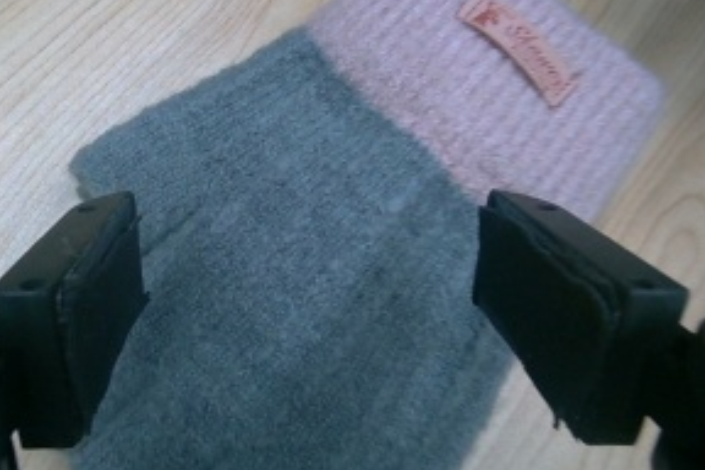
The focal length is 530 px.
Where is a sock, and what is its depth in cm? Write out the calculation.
Pixel: (312, 365)
Edge pixels: (113, 130), (508, 353)
Size in the image = √((508 − 113)² + (353 − 130)²) = 454 px
Physical size ≈ 10.2 cm
Distance = focal length × physical size / size in the image = 530 × 10.2 / 454 = 11.9 cm
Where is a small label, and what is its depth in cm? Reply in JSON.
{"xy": [500, 23], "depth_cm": 12.4}
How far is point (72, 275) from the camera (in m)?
0.072
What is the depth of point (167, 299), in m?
0.107
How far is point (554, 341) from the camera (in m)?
0.078
